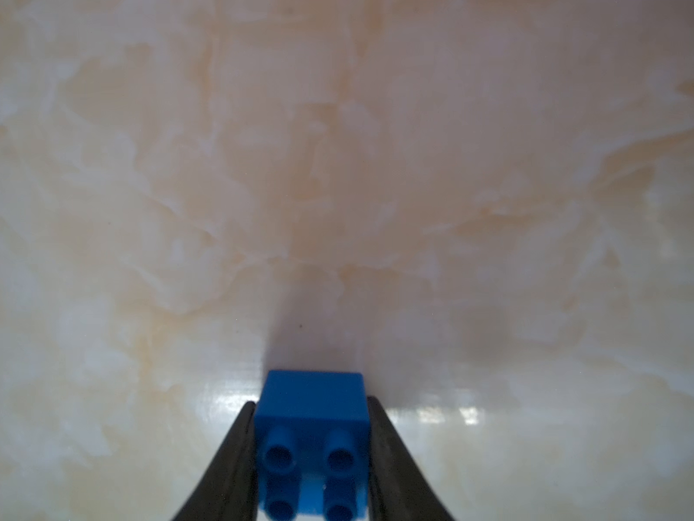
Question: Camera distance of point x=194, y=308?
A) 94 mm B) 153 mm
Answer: A

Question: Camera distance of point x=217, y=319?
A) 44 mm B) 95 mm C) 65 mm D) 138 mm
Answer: B

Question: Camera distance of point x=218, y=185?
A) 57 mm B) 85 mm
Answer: B

